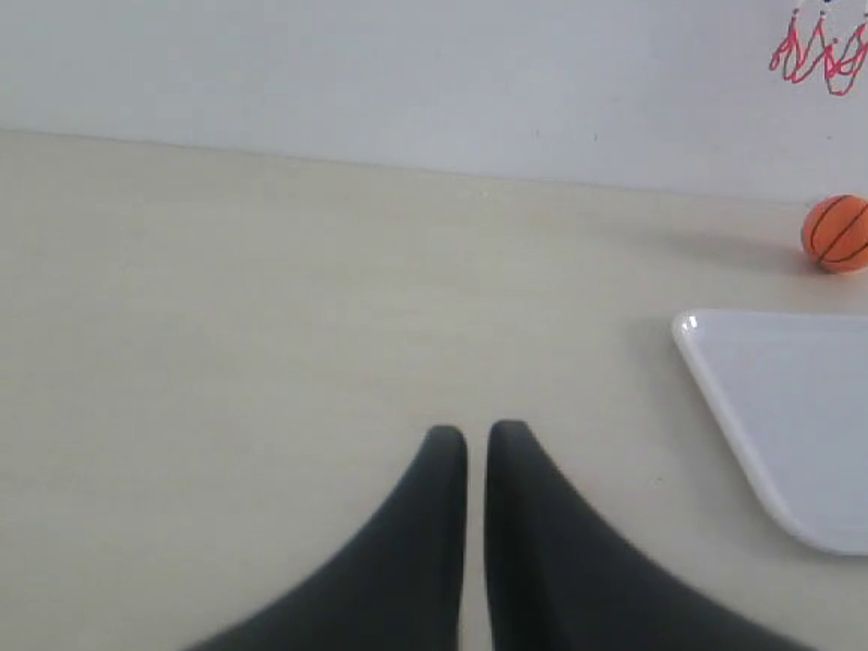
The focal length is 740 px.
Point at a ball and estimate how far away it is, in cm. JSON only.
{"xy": [844, 231], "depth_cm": 57.6}
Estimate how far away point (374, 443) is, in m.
0.385
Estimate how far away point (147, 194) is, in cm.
59.5
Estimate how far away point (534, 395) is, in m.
0.429
